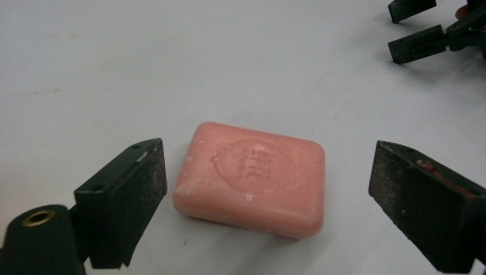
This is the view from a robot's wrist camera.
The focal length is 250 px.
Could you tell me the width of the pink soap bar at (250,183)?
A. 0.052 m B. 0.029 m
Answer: A
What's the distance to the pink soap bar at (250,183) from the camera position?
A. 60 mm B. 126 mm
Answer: B
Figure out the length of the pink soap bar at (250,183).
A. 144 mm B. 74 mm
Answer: B
